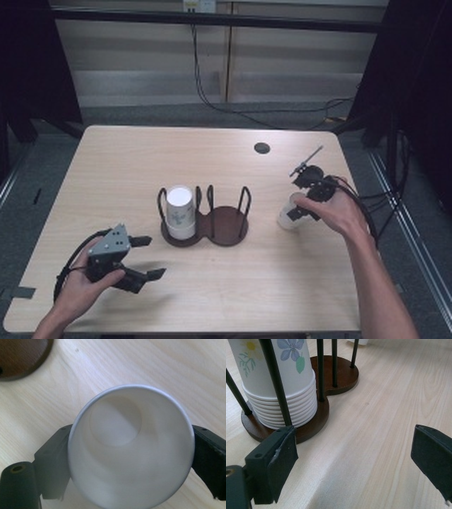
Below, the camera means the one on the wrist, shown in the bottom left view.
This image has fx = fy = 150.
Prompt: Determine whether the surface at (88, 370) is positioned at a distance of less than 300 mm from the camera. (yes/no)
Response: Yes.

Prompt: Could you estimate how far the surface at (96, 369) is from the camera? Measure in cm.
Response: 16.7 cm.

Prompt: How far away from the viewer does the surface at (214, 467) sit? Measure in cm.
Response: 6.9 cm.

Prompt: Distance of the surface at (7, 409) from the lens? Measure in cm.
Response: 16.8 cm.

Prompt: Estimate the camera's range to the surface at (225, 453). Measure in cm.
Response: 6.3 cm.

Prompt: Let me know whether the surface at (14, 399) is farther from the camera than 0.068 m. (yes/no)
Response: Yes.

